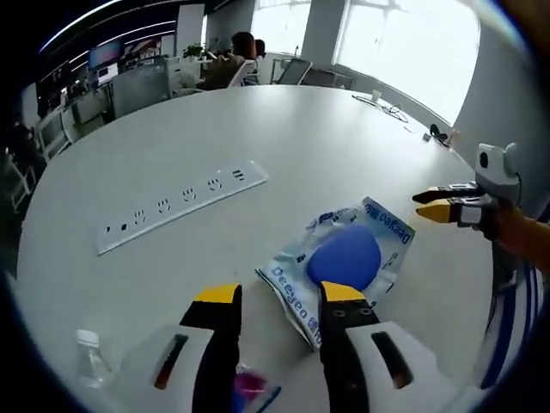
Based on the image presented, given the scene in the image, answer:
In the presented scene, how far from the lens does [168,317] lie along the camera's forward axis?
13.6cm

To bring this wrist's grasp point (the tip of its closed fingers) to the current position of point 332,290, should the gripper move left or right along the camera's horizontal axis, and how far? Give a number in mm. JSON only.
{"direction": "right", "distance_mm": 33}

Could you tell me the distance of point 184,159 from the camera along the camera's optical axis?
298 millimetres

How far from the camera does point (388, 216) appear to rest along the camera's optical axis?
0.241 metres

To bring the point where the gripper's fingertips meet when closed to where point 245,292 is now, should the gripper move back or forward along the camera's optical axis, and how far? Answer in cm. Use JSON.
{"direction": "forward", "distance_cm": 4.9}

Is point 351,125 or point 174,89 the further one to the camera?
point 174,89

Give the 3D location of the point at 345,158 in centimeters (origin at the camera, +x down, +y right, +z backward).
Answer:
(-10.4, 14.4, -37.6)

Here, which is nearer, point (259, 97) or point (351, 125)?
point (351, 125)

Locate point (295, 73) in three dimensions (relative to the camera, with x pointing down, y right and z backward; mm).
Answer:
(-863, 98, -957)

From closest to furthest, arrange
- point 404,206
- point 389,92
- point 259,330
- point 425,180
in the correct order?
point 259,330, point 404,206, point 425,180, point 389,92

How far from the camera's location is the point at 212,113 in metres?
0.455

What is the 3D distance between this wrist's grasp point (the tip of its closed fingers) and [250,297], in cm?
7.1

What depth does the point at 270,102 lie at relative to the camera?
1.846 ft

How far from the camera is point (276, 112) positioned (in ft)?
1.646

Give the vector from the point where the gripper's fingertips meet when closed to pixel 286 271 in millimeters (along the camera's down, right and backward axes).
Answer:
(18, 9, -55)

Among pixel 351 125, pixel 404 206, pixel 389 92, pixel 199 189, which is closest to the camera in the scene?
pixel 199 189

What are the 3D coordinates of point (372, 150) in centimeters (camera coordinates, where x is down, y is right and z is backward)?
(-15.3, 25.6, -44.0)

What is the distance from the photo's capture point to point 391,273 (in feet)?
0.635

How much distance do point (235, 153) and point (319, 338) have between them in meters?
0.321

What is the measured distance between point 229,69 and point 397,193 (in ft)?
5.055

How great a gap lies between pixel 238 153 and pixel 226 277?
0.761ft

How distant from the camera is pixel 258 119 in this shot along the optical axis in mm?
448

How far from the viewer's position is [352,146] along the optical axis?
0.426m

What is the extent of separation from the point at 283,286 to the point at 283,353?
7.2 cm

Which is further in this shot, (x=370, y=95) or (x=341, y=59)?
(x=341, y=59)

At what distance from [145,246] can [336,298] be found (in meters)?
0.224

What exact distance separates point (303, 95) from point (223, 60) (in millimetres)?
1090
